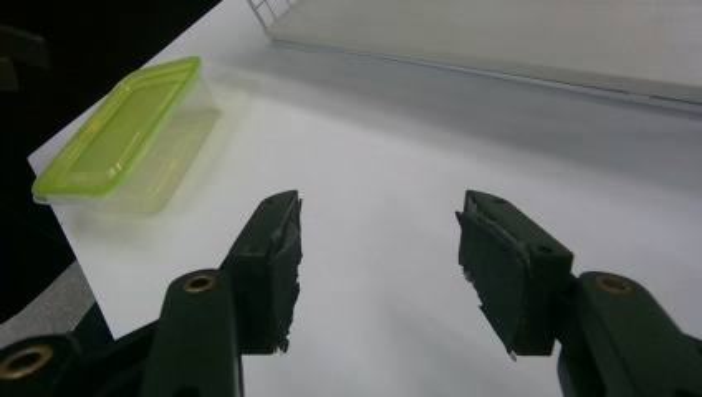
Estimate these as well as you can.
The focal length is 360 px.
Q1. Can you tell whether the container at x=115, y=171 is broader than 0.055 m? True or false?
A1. true

